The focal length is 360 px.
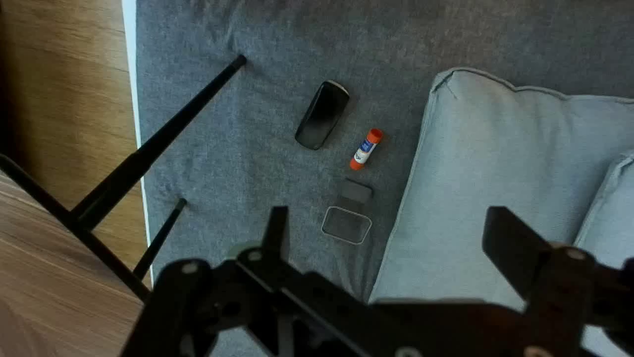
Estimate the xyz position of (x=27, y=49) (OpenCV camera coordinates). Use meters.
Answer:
(-1.089, -0.489, 1.357)

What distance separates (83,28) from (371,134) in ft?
3.761

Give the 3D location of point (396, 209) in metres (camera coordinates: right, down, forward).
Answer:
(0.175, 0.067, 0.833)

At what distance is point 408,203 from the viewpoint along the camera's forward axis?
0.750 meters

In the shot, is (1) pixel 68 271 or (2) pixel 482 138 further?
(2) pixel 482 138

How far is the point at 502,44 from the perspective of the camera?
2.109 feet

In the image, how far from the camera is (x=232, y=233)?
38.51 inches

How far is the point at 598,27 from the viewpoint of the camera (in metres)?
0.599

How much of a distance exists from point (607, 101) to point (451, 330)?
2.364 feet

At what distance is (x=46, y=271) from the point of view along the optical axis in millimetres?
411

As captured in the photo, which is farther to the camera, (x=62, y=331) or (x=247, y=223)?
(x=247, y=223)

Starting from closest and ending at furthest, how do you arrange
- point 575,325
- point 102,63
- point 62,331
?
1. point 575,325
2. point 62,331
3. point 102,63

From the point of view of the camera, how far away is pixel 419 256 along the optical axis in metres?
0.752

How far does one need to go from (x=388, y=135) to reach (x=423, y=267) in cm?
28.4

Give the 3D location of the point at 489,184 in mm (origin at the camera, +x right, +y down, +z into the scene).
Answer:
(299, 6, 642)

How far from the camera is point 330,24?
2.284 ft

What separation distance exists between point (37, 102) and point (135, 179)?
1.322m

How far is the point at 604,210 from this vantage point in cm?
57.8

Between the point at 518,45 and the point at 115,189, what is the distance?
2.248 feet

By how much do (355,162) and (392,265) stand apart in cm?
24.5

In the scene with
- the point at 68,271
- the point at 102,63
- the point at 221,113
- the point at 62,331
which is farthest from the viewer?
the point at 102,63

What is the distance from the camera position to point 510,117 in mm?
627

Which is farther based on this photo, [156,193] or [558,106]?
[156,193]
